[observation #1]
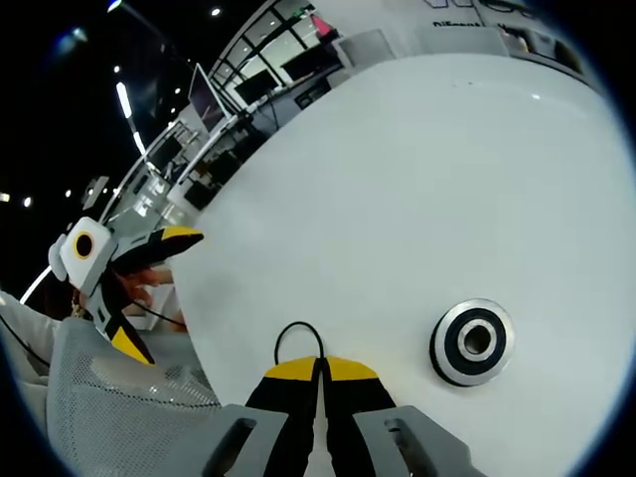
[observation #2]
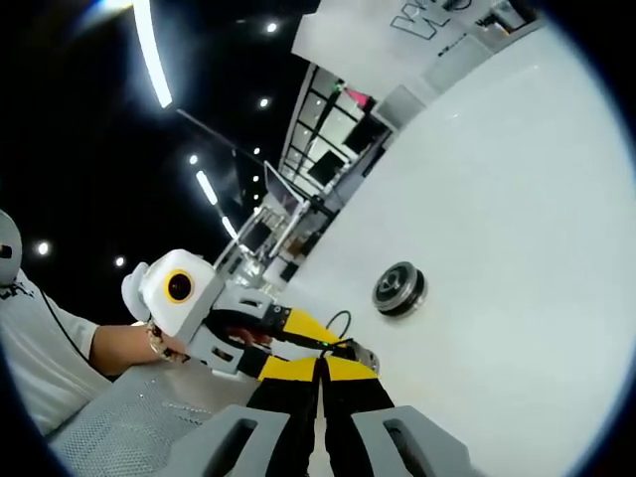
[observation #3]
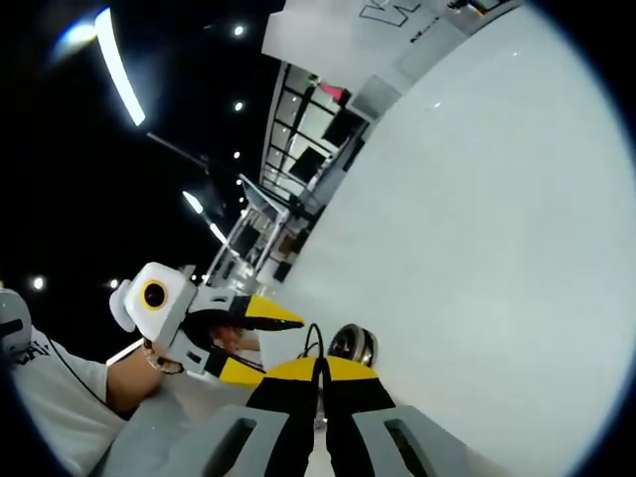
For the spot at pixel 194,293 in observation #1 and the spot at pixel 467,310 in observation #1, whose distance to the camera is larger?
the spot at pixel 194,293 in observation #1
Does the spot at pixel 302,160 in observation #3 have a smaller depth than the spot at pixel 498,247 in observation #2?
no
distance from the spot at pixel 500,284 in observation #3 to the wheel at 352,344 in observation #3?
about 10.7 centimeters
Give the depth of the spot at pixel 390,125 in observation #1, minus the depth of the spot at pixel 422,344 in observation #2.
13.0 centimeters
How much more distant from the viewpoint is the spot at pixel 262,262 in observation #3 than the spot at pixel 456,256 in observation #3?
about 65.4 centimeters
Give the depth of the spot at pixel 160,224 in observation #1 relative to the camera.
about 391.5 centimeters
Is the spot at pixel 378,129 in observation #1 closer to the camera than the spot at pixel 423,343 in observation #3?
no
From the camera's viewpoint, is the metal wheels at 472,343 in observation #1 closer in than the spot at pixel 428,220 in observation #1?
yes
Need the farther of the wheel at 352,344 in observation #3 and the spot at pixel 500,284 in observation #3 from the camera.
the wheel at 352,344 in observation #3
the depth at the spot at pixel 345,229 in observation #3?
about 39.1 centimeters
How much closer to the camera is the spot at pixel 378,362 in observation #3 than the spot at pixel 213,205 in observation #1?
30.2 centimeters
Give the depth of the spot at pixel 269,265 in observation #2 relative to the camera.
about 394.0 centimeters
